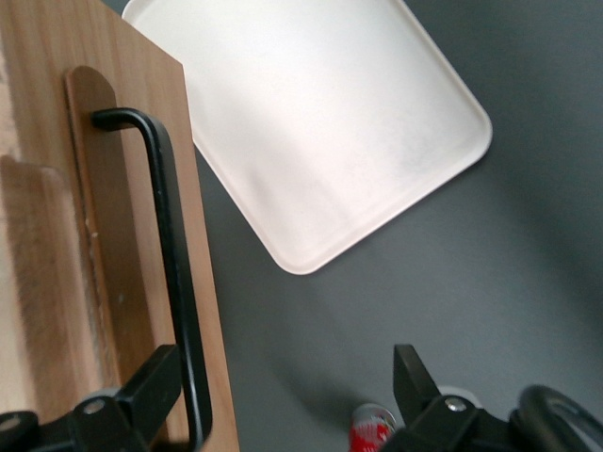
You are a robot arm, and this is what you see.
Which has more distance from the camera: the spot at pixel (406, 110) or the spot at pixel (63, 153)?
spot at pixel (406, 110)
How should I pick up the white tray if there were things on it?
Hold it by opposite edges and keep it level.
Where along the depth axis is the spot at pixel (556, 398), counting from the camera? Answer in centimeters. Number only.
9.5
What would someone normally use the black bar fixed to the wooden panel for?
pulling it open or closed
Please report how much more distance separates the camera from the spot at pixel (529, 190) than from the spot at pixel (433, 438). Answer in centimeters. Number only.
29.8
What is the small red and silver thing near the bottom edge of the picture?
a drink can
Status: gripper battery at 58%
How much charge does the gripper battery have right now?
58%
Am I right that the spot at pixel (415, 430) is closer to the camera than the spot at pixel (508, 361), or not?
yes
